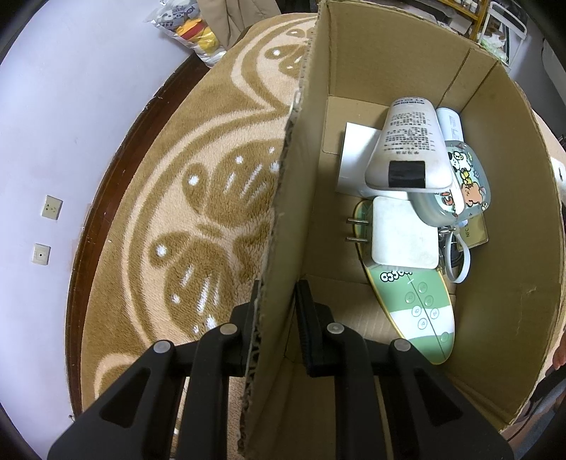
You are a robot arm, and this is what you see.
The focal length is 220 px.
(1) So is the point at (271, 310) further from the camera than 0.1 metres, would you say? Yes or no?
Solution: no
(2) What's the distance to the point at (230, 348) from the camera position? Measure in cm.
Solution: Around 7.1 centimetres.
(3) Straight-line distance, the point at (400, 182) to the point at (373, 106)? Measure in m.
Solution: Roughly 0.142 metres in a straight line.
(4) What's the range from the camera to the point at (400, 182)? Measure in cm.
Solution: It's roughly 7.5 centimetres from the lens.
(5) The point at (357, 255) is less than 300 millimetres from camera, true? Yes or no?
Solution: yes
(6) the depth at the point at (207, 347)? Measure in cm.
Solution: Estimated at 6.5 centimetres.
